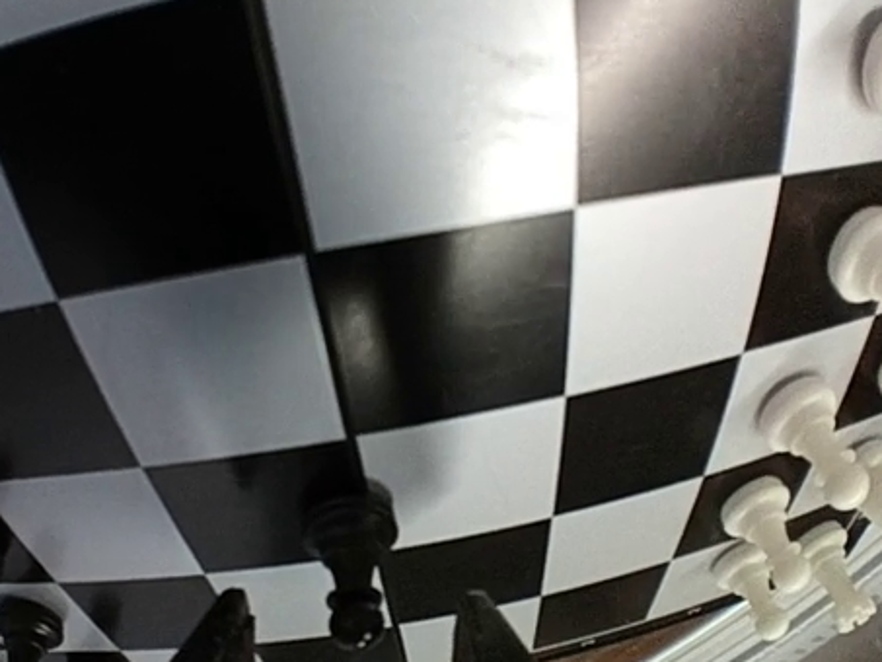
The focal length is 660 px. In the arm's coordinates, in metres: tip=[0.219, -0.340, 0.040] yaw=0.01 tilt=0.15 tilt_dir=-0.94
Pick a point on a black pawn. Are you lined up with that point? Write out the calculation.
Black pawn: pixel (351, 530)
Where the gripper would land: (354, 622)
Offset right in the image ≈ 0.000 m
Offset up in the image ≈ 0.011 m
Image right, in the arm's axes = (cos(yaw), sin(yaw)) = (cos(0.01), sin(0.01)) = (1.000, 0.010)
Image up, in the arm's axes = (-sin(yaw), cos(yaw)) = (-0.010, 1.000)
Move = offset right × image right + offset up × image up = 0.000 × (1.000, 0.010) + 0.011 × (-0.010, 1.000) = (0.000, 0.011) m
Goal = tip + move = (0.219, -0.340) + (0.000, 0.011) = (0.219, -0.329) m
Distance to move = √(0.000² + 0.011²) = 0.011 m
Lined up (within 0.02 m)? 0.011 < 0.02, so yes
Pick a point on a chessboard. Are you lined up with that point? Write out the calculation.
Chessboard: pixel (234, 150)
Where the gripper would land: (354, 622)
Offset right in the image ≈ -0.012 m
Offset up in the image ≈ 0.070 m
Image right, in the arm's axes = (cos(yaw), sin(yaw)) = (cos(0.01), sin(0.01)) = (1.000, 0.010)
Image up, in the arm's axes = (-sin(yaw), cos(yaw)) = (-0.010, 1.000)
Move = offset right × image right + offset up × image up = -0.012 × (1.000, 0.010) + 0.070 × (-0.010, 1.000) = (-0.013, 0.070) m
Goal = tip + move = (0.219, -0.340) + (-0.013, 0.070) = (0.206, -0.270) m
Distance to move = √((-0.013)² + 0.070²) = 0.071 m
Lined up (within 0.02 m)? 0.071 ≥ 0.02, so no
